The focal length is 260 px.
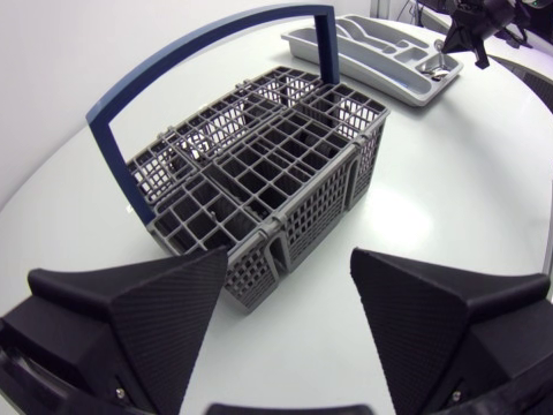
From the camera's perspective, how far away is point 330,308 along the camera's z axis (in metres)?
0.239

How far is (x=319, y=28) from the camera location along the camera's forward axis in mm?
189

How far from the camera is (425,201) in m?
0.290

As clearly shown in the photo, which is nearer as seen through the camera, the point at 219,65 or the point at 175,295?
the point at 175,295

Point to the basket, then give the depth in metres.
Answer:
[265, 161], 0.192 metres

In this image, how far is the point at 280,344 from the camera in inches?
8.88

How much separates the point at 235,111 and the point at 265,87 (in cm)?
4.3

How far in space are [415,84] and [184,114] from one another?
0.449 metres

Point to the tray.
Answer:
(375, 46)

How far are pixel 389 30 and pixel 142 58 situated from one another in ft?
2.157

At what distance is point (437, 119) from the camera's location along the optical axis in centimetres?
37.1

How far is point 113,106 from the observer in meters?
0.107

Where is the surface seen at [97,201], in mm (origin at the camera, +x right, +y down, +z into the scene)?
(-294, -5, 356)

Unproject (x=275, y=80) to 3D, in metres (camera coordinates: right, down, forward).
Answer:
(-0.002, -0.137, 0.258)

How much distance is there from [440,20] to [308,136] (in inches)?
45.81

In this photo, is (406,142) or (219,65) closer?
(406,142)

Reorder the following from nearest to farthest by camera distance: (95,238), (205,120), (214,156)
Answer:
(214,156) → (205,120) → (95,238)

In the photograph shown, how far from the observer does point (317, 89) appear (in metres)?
0.239

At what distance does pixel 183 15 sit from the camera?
521mm
